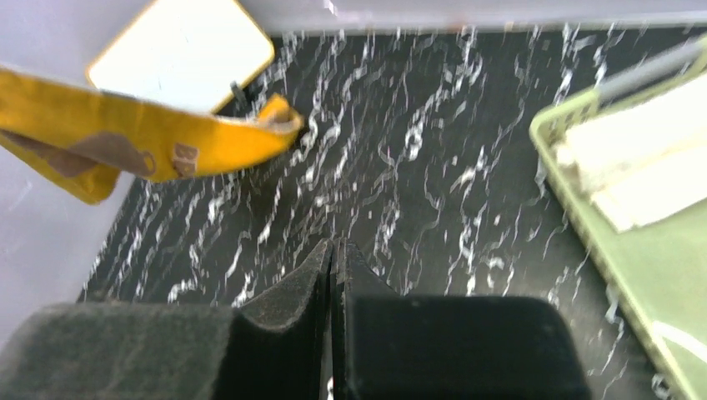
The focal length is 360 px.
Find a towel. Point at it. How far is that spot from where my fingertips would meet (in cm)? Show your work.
Where the fingertips would meet: pixel (333, 245), depth ~ 14.9 cm
Towel: pixel (632, 154), depth ~ 31.3 cm
Ahead = object depth - fingertip depth = 31.3 - 14.9 = 16.4 cm
Right of the fingertips ~ 25.2 cm
Down from the fingertips ~ -6.0 cm
Total distance = sqrt(ahead**2 + right**2 + down**2) = sqrt(16.4**2 + 25.2**2 + (-6.0)**2) = 30.7 cm
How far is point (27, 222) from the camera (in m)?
0.627
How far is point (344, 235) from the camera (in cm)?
48.0
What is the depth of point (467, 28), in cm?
50.0
